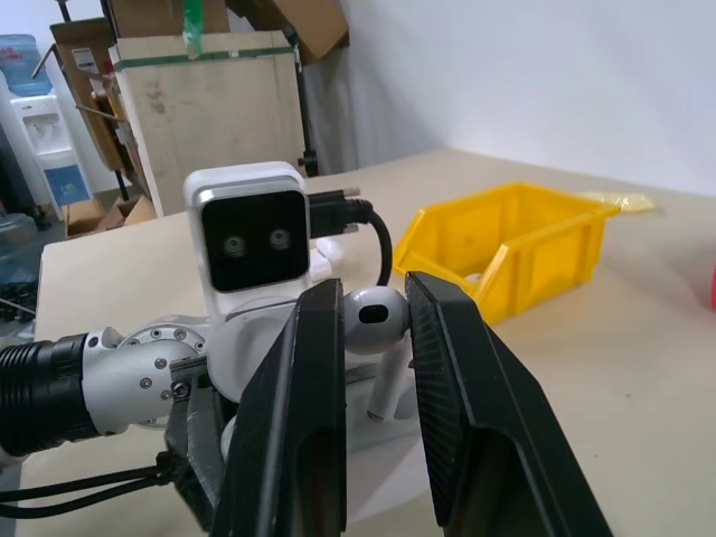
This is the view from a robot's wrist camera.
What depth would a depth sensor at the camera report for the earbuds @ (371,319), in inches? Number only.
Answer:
3.7
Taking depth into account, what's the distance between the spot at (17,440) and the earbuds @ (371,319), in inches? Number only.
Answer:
7.9
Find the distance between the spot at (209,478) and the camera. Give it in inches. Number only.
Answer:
4.7
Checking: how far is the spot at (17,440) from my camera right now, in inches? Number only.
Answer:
7.9
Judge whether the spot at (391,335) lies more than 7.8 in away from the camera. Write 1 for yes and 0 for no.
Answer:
0
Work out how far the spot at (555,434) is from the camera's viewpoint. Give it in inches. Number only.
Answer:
2.4
